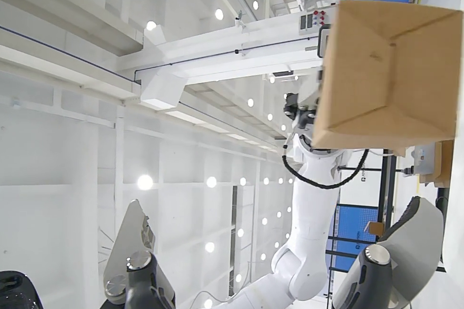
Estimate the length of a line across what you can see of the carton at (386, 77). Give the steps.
Physical span ≈ 9.2 cm
Endpoints: (323, 71), (460, 84)
Span in the image = √((460 − 323)² + (84 − 71)²) = 138 px
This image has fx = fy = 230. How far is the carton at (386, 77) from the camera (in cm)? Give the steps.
Distance from the camera = focal length × physical span / span in the image = 230 × 9.2 / 138 = 15.3 cm
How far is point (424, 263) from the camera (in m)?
0.080
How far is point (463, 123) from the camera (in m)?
0.404
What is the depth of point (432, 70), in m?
0.143
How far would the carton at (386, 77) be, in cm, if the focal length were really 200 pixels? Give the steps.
Distance from the camera = focal length × physical span / span in the image = 200 × 9.2 / 138 = 13.3 cm
